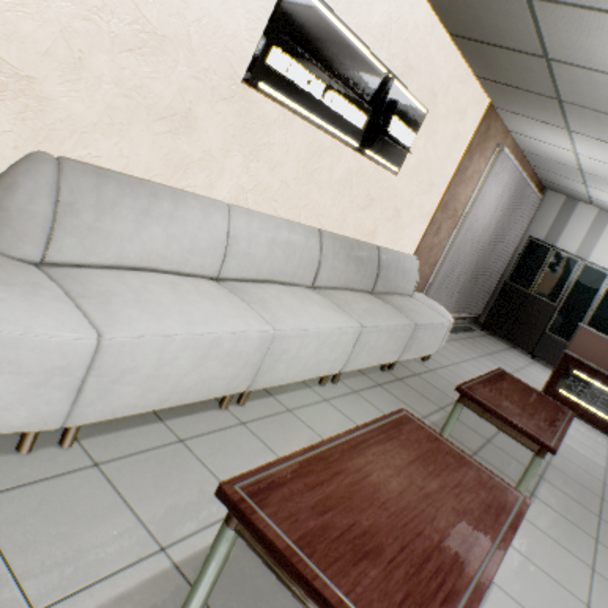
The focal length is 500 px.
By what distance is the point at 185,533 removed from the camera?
7.38 ft

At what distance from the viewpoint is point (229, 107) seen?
311cm

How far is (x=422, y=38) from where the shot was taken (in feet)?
14.1

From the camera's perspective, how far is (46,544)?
76.0 inches

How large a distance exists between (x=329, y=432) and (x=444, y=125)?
375 centimetres

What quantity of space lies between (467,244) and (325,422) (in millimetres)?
5066

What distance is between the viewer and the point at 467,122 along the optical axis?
5880 mm

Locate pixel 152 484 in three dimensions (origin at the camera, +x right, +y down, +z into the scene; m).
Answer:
(-0.67, 0.79, 2.42)

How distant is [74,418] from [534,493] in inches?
141

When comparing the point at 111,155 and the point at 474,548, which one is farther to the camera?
the point at 111,155

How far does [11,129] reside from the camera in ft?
7.46

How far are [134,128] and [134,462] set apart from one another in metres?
1.71

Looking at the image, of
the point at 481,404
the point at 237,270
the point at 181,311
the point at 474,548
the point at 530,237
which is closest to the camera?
the point at 474,548

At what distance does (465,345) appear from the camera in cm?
842

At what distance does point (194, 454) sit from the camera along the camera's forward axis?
2738 millimetres

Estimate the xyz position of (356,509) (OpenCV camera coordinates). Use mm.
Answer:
(196, 729, 1944)

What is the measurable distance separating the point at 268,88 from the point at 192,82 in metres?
0.56

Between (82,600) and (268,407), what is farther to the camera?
(268,407)

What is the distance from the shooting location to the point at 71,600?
70.7 inches

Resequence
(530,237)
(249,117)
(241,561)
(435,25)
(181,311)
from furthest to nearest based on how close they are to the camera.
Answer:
(530,237) → (435,25) → (249,117) → (181,311) → (241,561)

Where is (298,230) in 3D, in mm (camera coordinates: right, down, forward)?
(-40, -617, 4083)

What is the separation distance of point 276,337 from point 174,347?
2.71 feet

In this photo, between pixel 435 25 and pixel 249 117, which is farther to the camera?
pixel 435 25
